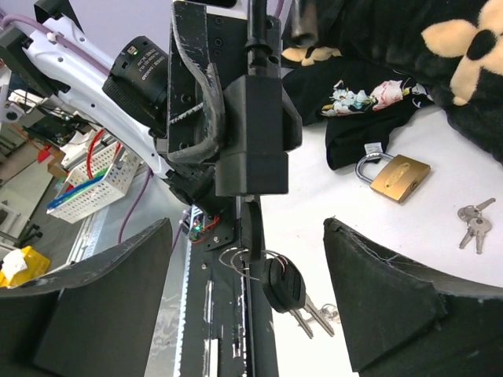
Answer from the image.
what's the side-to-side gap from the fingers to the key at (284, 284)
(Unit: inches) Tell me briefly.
0.7 inches to the right.
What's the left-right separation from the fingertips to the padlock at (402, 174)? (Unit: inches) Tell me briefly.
Estimate: 8.4 inches to the right.
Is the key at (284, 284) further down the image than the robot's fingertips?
Yes.
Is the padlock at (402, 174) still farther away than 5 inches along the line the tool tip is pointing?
yes
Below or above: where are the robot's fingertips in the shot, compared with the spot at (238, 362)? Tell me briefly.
The robot's fingertips appear above the spot at (238, 362) in the shot.
